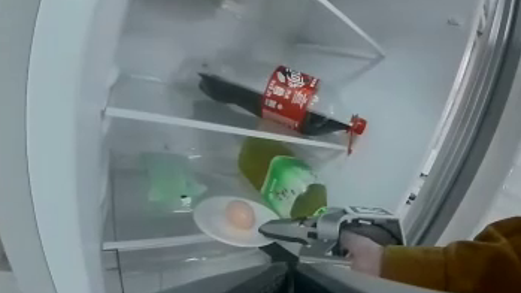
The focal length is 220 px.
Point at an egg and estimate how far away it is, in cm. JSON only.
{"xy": [239, 214], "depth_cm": 35.5}
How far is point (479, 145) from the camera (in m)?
0.286
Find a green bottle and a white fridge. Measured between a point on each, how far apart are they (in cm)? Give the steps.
Green bottle: pixel (291, 190), depth ≈ 41.1 cm
White fridge: pixel (494, 91), depth ≈ 27.0 cm
Gap across the image ≈ 35.0 cm
Depth gap = 41.1 − 27.0 = 14.1 cm
Total distance = √(gap across the image² + depth gap²) = √(35.0² + 14.1²) = 37.7 cm
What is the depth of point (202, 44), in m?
0.449
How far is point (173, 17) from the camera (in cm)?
38.6
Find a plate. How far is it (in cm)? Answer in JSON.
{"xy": [209, 214], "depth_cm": 35.4}
